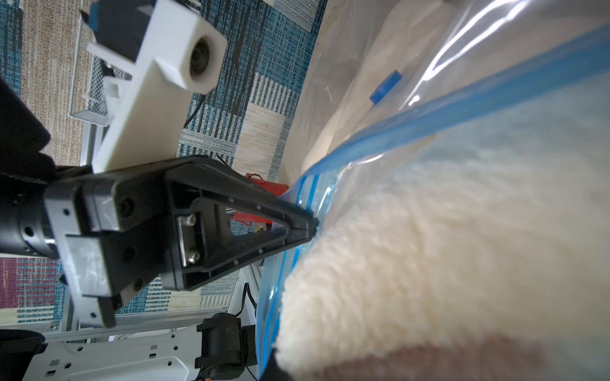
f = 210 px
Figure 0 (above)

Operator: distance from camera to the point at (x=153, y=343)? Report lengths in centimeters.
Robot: 32.8 cm.
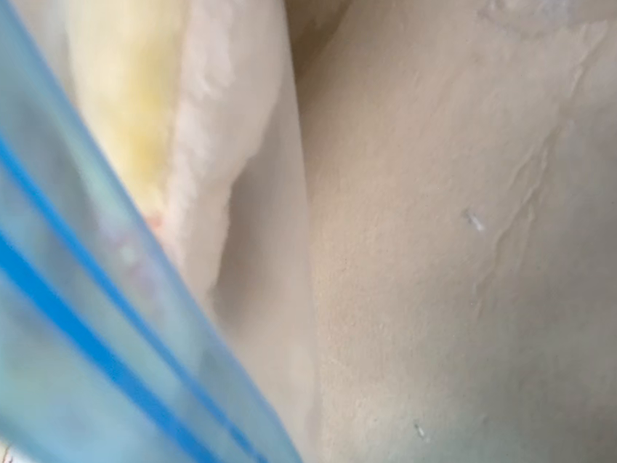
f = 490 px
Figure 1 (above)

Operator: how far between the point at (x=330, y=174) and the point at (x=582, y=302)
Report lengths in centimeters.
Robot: 8.4 cm.
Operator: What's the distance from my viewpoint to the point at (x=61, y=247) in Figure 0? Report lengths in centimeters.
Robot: 9.1 cm.
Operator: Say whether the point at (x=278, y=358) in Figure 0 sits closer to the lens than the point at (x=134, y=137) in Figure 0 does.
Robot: Yes.
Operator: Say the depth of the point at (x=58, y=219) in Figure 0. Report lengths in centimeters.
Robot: 8.8 cm.
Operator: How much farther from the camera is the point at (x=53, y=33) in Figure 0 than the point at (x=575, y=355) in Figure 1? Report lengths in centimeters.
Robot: 28.8 cm.
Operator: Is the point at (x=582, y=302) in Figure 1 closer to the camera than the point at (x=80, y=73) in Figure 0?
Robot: Yes.
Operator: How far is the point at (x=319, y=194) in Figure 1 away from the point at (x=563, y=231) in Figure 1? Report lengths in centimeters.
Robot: 7.8 cm.
